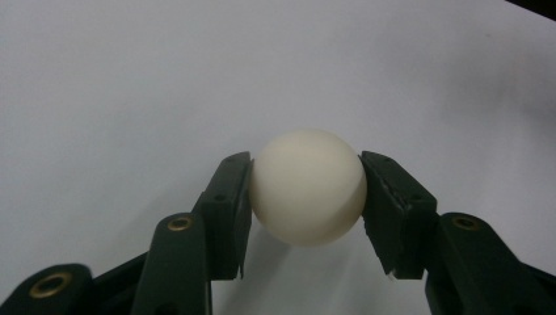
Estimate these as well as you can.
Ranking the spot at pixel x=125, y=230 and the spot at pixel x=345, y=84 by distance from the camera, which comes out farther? The spot at pixel x=345, y=84.
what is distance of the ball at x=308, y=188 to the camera About 74 millimeters.
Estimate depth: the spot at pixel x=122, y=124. About 152 millimeters.
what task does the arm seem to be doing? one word Grasping
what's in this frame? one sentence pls A plain off-white ball sits between the two dark jaws of a gripper, over a pale, mostly bare surface.
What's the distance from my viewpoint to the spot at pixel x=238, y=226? About 71 millimeters.
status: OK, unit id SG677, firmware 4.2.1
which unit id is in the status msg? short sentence The unit id is SG677.
